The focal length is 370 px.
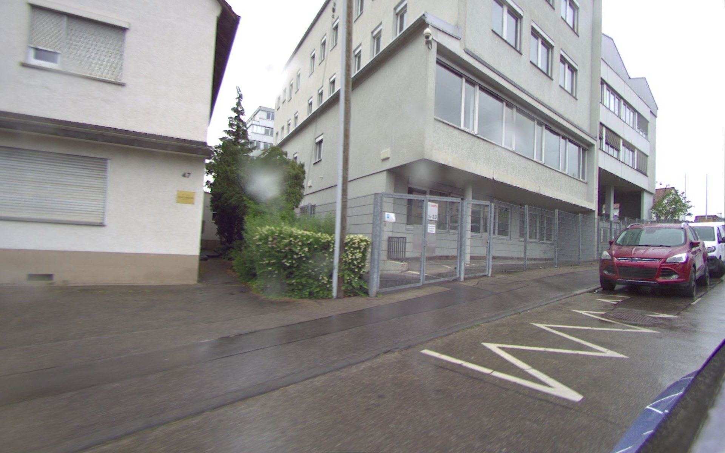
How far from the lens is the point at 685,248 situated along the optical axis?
339 inches

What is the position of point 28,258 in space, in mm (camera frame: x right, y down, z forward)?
(-6998, 731, 7965)

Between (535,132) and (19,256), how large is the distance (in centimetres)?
2001

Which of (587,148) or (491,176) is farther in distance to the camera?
(587,148)

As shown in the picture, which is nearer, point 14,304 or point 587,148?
point 14,304

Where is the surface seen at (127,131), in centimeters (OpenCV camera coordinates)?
(-540, -205, 881)

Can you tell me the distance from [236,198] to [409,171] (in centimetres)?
686

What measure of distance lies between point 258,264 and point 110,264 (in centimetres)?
340

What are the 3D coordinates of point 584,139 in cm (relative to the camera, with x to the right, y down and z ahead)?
(1235, -435, 2043)

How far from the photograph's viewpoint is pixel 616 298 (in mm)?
8124

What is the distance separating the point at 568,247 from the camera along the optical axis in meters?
22.2

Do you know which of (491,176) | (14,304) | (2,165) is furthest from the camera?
(491,176)

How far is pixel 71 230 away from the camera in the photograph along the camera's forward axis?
27.3 ft

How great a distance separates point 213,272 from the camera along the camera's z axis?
11.4 meters

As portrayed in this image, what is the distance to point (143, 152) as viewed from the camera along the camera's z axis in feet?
29.3

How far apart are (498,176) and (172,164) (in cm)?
1069

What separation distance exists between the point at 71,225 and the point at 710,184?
6939 cm

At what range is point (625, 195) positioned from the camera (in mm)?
41469

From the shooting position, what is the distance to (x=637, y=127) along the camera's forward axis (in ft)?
111

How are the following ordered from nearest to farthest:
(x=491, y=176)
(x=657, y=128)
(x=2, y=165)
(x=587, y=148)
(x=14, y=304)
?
1. (x=14, y=304)
2. (x=2, y=165)
3. (x=491, y=176)
4. (x=587, y=148)
5. (x=657, y=128)

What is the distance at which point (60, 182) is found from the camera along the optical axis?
8.30 meters

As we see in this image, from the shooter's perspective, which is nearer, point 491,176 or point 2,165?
point 2,165

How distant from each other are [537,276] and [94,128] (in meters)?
12.0
